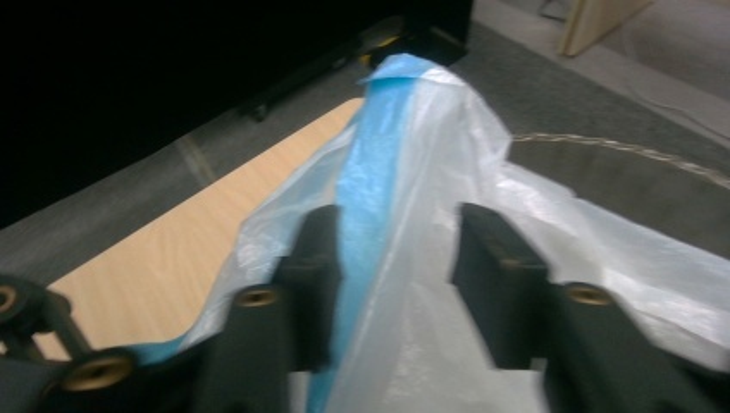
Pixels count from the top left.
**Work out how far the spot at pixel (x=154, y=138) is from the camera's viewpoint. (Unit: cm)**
131.6 centimetres, roughly.

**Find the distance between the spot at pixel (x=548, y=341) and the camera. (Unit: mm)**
About 66 millimetres from the camera.

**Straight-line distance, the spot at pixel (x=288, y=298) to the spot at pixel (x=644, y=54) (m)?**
The distance is about 1.859 metres.

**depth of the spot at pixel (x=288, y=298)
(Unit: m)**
About 0.068 metres from the camera.

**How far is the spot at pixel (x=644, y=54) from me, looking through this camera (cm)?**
It's roughly 143.4 centimetres from the lens.

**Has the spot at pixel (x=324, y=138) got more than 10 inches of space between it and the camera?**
yes

